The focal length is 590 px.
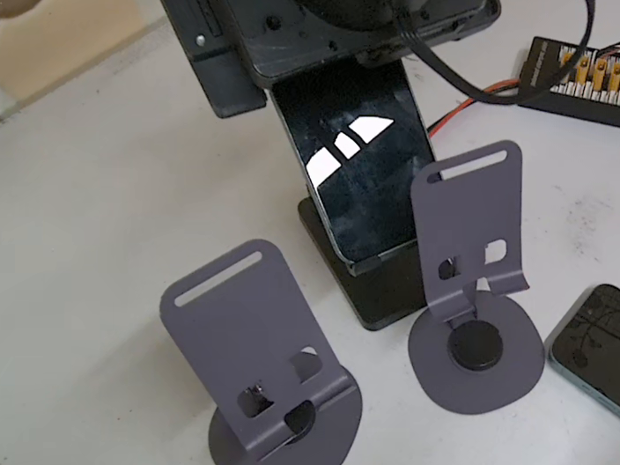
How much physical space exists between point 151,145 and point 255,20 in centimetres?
28.1

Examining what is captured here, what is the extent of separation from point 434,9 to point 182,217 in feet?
0.884

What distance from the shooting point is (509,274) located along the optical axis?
31.7 centimetres

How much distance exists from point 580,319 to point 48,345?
327 mm

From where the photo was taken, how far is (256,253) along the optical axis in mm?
287

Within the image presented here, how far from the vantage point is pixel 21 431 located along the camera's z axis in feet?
1.251

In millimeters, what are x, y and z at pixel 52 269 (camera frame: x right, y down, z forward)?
(-157, 29, 456)

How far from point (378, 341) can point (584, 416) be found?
13.5 centimetres

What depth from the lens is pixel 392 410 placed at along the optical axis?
0.338 metres

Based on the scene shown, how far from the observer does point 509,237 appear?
1.007 feet

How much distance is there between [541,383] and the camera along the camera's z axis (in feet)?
1.075

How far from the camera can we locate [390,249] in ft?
1.095

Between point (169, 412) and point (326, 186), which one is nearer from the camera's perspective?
point (326, 186)

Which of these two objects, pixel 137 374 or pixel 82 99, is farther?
pixel 82 99

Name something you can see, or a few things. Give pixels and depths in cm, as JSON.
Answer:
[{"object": "charging board", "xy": [610, 86], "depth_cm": 46.0}, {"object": "grey stand", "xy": [468, 253], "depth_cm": 30.6}]

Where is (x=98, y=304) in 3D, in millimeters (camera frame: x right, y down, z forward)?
(-126, 47, 431)

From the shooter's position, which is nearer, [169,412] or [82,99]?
[169,412]

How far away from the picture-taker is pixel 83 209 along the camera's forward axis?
48.7 cm
